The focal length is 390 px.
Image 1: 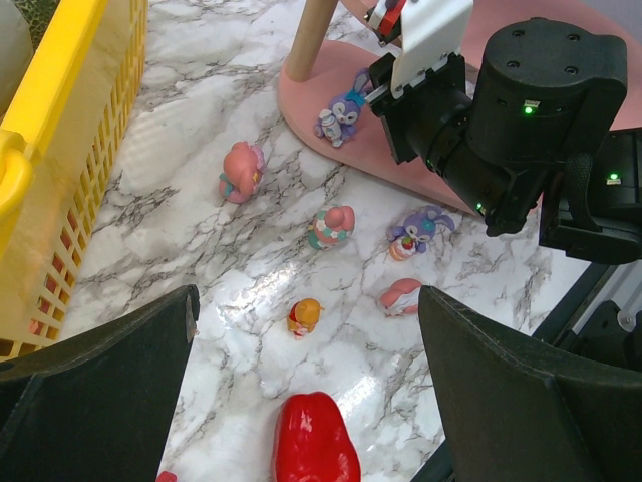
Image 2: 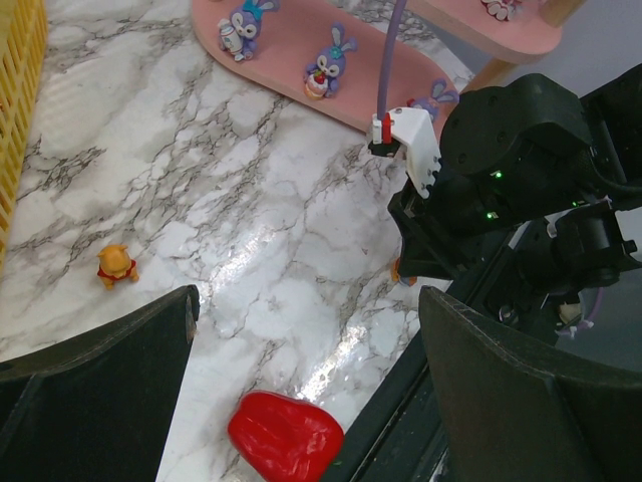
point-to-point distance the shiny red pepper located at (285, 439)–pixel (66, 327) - 21.1 cm
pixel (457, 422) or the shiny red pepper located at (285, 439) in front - Pixel (457, 422)
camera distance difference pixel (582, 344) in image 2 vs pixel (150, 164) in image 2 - 12.2 cm
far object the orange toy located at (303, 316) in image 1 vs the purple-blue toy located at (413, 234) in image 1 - The purple-blue toy
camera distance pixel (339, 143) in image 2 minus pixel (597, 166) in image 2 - 27.0 cm
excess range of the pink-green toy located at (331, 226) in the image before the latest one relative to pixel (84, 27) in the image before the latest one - 21.0 cm
